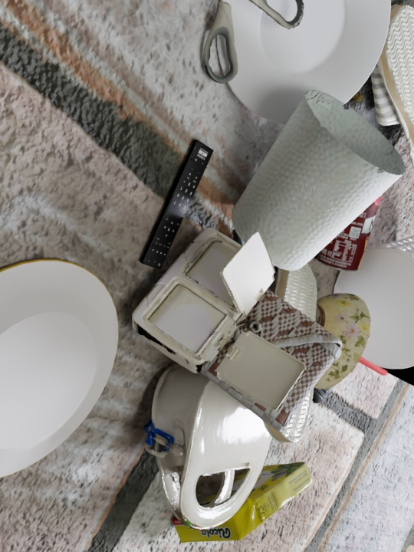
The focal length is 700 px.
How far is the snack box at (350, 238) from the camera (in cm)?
96.4
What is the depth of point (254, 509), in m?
0.974
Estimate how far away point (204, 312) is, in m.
0.667
